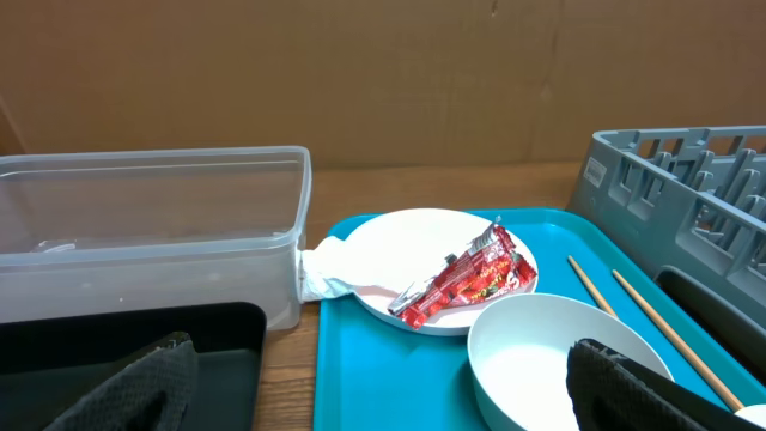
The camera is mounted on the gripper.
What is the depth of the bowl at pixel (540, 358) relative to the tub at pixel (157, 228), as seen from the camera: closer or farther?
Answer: closer
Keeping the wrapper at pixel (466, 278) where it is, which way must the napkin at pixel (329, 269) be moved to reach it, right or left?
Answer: right
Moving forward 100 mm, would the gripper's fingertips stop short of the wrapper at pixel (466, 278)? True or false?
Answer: true
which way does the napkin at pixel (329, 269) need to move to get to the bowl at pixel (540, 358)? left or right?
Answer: right
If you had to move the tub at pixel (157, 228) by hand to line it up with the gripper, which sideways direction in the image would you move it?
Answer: right
